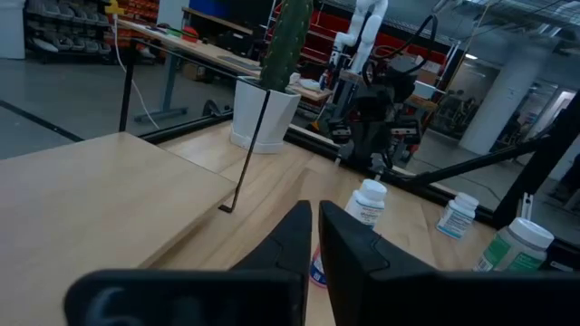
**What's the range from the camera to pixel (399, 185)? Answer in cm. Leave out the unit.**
75.1

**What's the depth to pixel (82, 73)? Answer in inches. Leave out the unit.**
135.3

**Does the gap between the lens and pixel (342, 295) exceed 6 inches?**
no

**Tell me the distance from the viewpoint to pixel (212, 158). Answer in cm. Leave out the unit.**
54.5

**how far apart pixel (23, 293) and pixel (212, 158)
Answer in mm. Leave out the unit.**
369

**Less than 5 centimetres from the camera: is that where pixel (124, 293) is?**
yes

